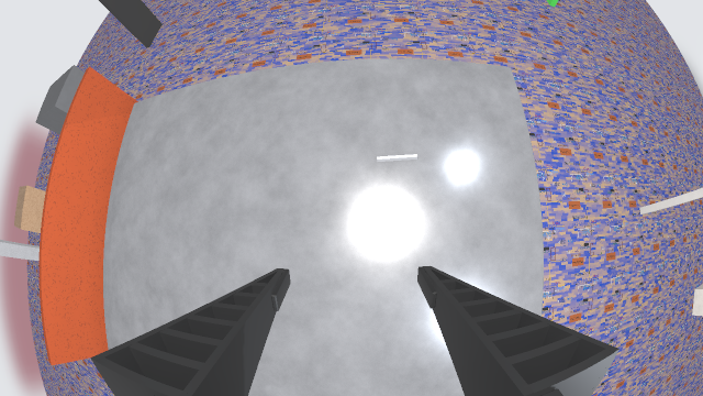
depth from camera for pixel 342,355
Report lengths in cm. 35.4 centimeters, roughly.
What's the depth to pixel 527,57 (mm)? Looks like 1185 millimeters.
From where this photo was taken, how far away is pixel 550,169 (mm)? The camera is 1038 millimeters from pixel 550,169.
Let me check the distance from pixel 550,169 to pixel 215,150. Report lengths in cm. Best guess: 138.1 centimeters.
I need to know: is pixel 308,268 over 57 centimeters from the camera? No
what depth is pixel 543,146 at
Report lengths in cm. Estimated at 106.6 centimeters.
